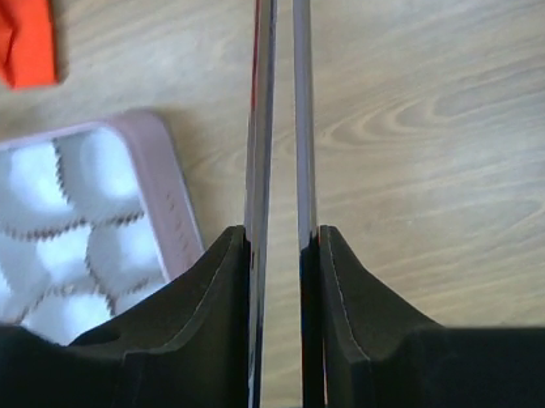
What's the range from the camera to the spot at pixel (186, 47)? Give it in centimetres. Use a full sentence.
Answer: Relative to the camera, the spot at pixel (186, 47) sits at a depth of 32.2 cm.
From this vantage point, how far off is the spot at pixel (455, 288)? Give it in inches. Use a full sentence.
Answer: Along the camera's viewing axis, the spot at pixel (455, 288) is 13.3 in out.
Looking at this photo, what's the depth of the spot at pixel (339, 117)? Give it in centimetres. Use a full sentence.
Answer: The camera sees the spot at pixel (339, 117) at a depth of 31.9 cm.
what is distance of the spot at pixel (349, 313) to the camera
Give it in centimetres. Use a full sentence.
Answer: The spot at pixel (349, 313) sits 8.5 cm from the camera.
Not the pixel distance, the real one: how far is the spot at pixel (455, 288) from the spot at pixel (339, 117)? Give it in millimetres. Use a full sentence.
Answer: The 3D distance between the spot at pixel (455, 288) and the spot at pixel (339, 117) comes to 138 mm.
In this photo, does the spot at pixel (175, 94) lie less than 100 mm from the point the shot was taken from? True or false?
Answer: False
